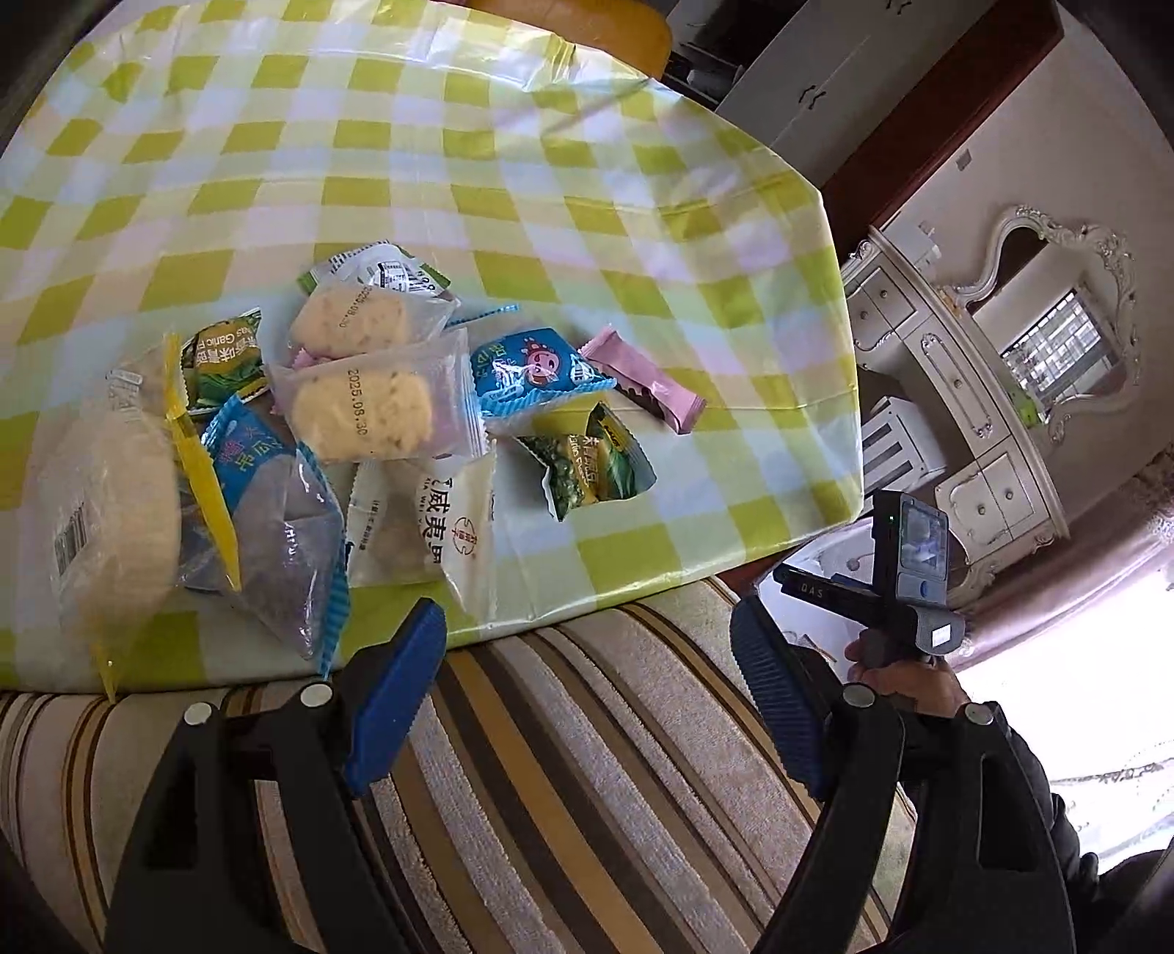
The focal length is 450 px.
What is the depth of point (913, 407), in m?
1.14
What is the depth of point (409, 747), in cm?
11.0
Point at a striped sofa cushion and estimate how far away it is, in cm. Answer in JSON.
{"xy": [573, 770], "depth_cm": 11.7}
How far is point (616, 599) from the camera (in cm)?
20.8
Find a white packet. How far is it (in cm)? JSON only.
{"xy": [448, 524], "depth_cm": 14.6}
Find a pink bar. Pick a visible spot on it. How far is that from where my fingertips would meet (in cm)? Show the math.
Where the fingertips would meet: pixel (588, 606), depth ≈ 13.1 cm
Pink bar: pixel (645, 378), depth ≈ 26.2 cm
Forward = object depth - fingertip depth = 26.2 - 13.1 = 13.1 cm
Right of the fingertips ≈ 3.4 cm
Down from the fingertips ≈ -10.0 cm
Distance = √(forward² + right² + down²) = √(13.1² + 3.4² + (-10.0)²) = 16.8 cm
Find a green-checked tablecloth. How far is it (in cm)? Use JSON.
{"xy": [455, 147], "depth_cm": 34.0}
